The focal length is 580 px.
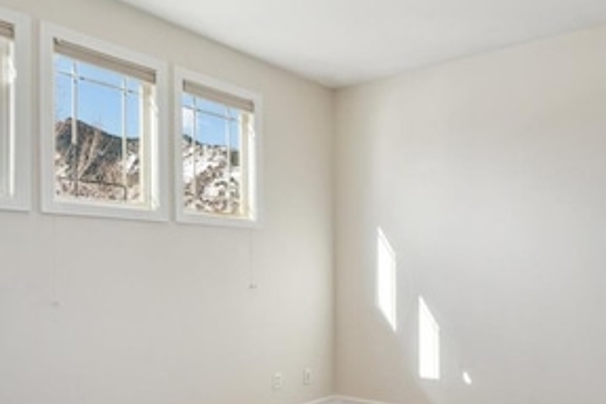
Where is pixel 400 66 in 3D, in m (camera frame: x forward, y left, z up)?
(4.67, -0.81, 1.06)

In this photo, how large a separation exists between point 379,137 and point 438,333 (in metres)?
1.71

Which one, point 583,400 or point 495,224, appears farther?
point 495,224

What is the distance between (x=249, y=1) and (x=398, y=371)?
113 inches

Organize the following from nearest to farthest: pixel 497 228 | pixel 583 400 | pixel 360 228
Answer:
1. pixel 583 400
2. pixel 497 228
3. pixel 360 228

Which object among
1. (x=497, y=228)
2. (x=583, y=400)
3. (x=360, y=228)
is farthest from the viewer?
(x=360, y=228)

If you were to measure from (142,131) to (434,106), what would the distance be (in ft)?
6.88

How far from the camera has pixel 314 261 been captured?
16.5 ft

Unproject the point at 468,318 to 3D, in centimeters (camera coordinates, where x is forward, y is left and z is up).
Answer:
(415, -124, -88)

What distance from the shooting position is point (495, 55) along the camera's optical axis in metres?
4.20

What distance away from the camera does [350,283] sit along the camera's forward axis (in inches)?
198

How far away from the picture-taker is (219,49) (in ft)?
14.9

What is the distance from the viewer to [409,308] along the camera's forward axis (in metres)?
4.54

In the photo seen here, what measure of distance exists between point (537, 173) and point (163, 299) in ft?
8.69

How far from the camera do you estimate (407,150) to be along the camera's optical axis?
15.5 ft

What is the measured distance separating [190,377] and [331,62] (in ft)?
8.34

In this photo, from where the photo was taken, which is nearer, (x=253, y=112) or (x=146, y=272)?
(x=146, y=272)

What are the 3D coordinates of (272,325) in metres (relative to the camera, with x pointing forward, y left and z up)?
(4.63, 0.20, -0.97)

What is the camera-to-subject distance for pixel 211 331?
4.24 metres

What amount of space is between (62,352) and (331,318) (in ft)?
7.23

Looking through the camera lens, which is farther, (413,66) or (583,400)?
(413,66)

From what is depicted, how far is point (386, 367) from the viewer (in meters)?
4.66

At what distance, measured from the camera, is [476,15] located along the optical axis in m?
3.68
